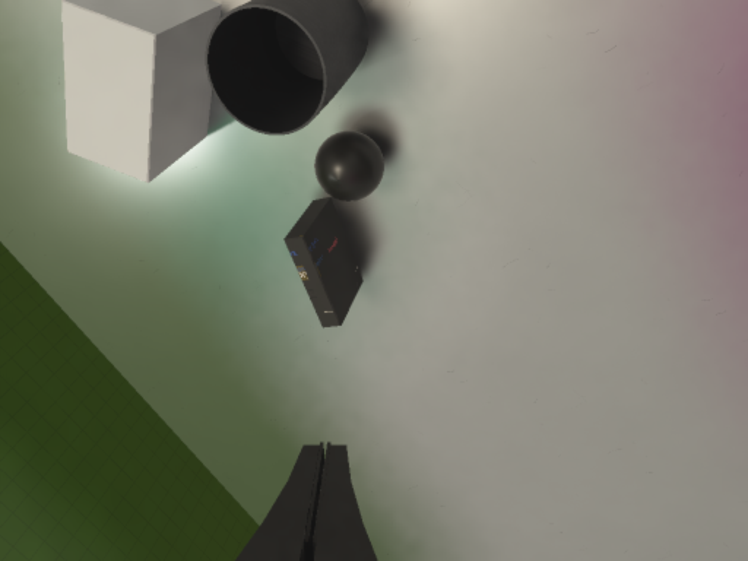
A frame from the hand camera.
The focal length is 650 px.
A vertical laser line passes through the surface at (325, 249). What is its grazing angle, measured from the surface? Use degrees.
Around 0 deg
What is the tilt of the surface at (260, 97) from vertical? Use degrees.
Around 1 deg
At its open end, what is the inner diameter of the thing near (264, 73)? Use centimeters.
Around 6.0 cm
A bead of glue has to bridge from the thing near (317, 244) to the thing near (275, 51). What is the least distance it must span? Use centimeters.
Around 7.6 cm
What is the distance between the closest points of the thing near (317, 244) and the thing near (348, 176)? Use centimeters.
Around 1.8 cm
